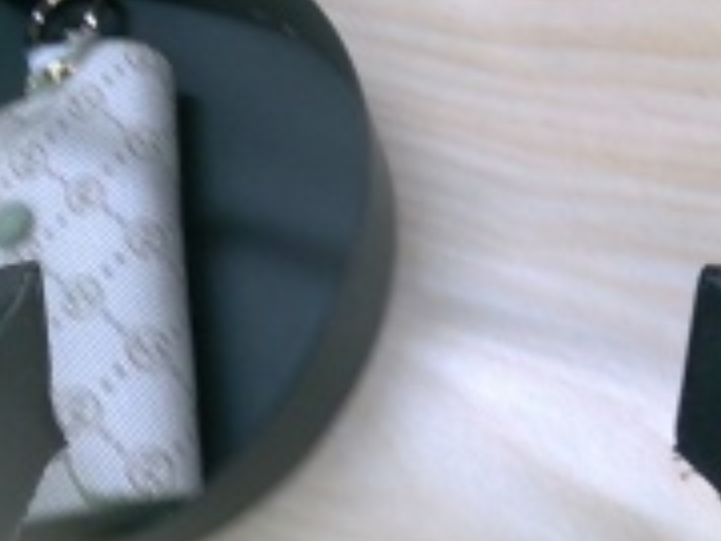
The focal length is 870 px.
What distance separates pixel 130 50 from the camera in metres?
0.200

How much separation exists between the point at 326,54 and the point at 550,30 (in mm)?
53

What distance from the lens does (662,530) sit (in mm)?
163

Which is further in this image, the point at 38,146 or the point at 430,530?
the point at 38,146

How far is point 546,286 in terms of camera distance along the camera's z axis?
0.605 feet

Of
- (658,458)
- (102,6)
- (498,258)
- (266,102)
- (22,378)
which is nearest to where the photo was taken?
(22,378)

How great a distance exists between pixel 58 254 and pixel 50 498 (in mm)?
50

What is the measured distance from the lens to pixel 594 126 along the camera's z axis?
0.195 m

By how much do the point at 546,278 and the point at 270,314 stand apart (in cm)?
5.9

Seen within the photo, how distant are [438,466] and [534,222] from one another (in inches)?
2.20

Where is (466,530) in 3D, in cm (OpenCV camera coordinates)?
(2.0, 5.0, 17.0)

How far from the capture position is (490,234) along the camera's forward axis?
0.191m

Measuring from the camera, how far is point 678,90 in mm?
194

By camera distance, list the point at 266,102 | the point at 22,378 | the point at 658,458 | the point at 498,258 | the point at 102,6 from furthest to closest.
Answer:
1. the point at 102,6
2. the point at 266,102
3. the point at 498,258
4. the point at 658,458
5. the point at 22,378

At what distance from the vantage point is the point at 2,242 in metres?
0.183

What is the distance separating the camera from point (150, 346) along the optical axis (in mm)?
171

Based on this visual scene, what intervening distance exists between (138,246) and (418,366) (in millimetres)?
64

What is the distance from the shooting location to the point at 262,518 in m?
0.179

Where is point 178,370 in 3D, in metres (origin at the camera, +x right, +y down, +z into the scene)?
(-0.037, 0.020, 0.173)

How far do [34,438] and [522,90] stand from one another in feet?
0.479

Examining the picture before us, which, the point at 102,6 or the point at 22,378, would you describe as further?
the point at 102,6

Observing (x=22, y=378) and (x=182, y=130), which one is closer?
(x=22, y=378)

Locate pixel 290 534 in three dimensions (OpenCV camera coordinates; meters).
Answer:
(-0.014, 0.053, 0.176)
